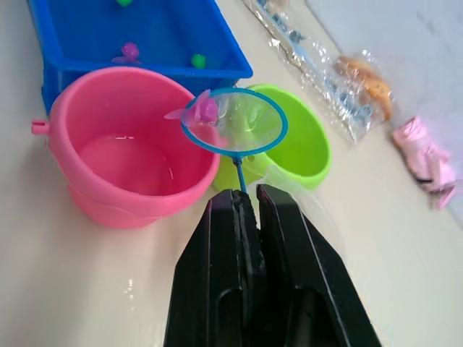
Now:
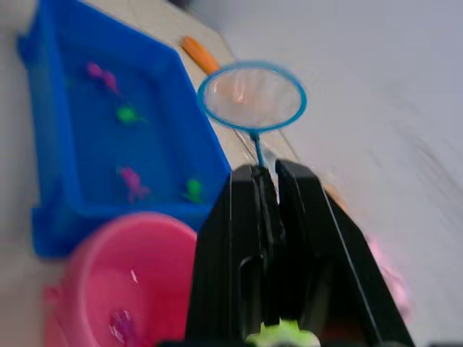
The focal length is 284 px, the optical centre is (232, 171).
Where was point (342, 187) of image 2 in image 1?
[407, 44]
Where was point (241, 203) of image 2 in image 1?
on the gripper
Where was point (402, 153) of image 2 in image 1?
out of view
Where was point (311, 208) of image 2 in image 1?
on the gripper
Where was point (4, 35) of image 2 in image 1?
out of view
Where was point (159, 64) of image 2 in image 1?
out of view
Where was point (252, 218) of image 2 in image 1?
on the gripper
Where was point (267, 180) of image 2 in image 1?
on the gripper
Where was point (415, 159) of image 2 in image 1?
out of view
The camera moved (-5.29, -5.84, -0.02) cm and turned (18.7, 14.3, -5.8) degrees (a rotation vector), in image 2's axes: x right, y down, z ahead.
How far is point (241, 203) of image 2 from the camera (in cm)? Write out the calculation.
In image 1: it moves with the camera, so can't triangulate
Estimated depth ≈ 6.8 cm
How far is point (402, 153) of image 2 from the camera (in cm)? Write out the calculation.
In image 1: out of view, so can't triangulate
Estimated depth ≈ 60.0 cm
